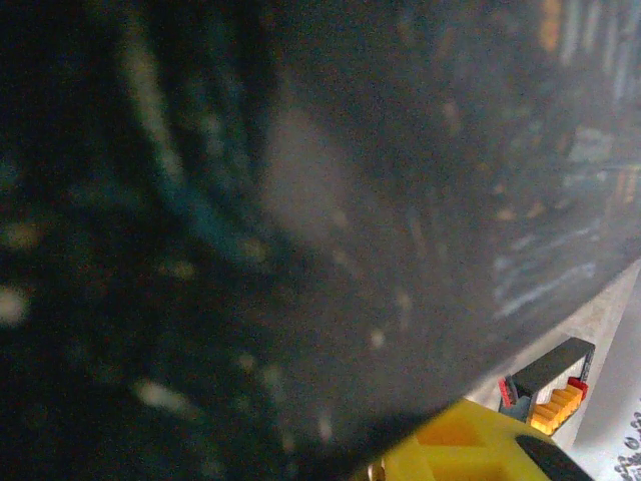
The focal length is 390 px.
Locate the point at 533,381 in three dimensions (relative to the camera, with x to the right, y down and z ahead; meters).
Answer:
(0.157, 0.102, 0.282)

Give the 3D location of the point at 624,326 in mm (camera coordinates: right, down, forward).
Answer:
(443, 123, 559)

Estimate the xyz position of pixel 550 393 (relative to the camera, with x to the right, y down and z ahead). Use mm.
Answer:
(179, 117, 298)

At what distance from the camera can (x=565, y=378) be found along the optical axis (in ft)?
1.033

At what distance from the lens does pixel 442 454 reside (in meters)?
0.056

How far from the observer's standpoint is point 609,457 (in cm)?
50.9

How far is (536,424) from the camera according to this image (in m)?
0.282

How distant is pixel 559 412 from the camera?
29.7 cm

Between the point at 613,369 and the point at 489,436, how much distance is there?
0.638m

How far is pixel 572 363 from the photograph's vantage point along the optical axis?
0.320m

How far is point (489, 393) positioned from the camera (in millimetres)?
264

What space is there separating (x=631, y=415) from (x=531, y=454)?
626 mm

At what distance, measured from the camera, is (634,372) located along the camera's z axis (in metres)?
0.529

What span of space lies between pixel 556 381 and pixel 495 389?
6.9 centimetres

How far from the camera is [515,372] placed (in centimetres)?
28.6
